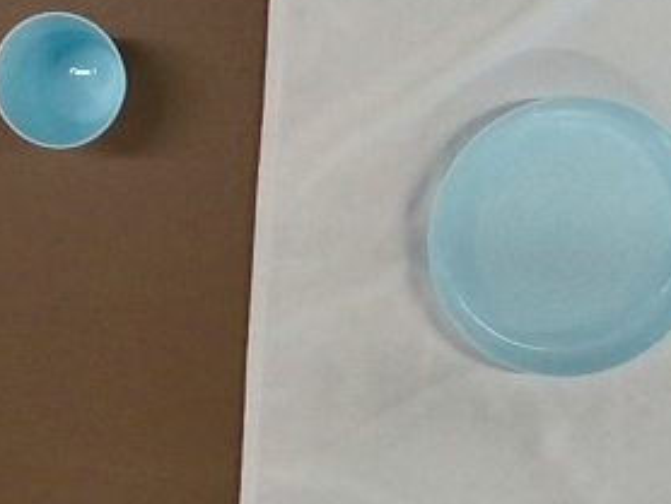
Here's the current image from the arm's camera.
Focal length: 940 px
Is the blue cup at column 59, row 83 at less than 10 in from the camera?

no

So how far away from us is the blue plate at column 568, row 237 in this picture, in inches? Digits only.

25.0

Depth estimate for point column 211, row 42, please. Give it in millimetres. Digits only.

597

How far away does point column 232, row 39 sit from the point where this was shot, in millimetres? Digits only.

598

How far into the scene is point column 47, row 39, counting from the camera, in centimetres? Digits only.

56.5

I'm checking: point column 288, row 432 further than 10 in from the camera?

yes

